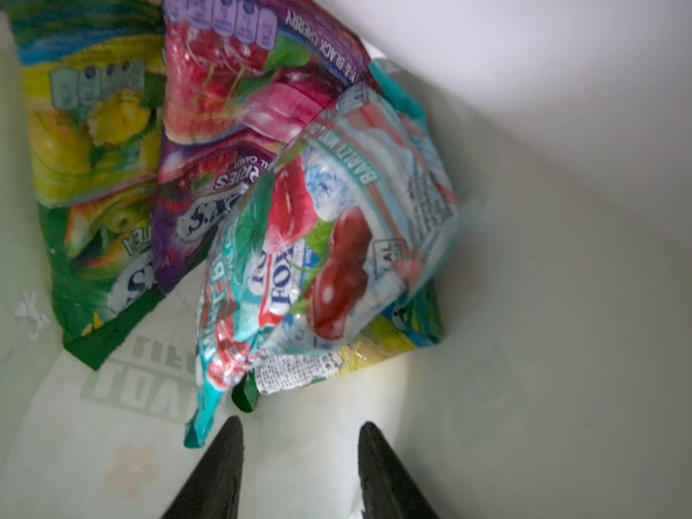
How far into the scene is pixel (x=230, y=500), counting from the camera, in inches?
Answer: 3.0 in.
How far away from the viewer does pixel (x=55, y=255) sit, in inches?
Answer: 4.9 in.
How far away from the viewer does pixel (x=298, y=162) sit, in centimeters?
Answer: 10.5 cm.
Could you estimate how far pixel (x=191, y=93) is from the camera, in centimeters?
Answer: 11.2 cm.
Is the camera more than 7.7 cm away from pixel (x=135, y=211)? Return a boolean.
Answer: True
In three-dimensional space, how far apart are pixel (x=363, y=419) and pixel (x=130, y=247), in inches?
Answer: 5.7 in.
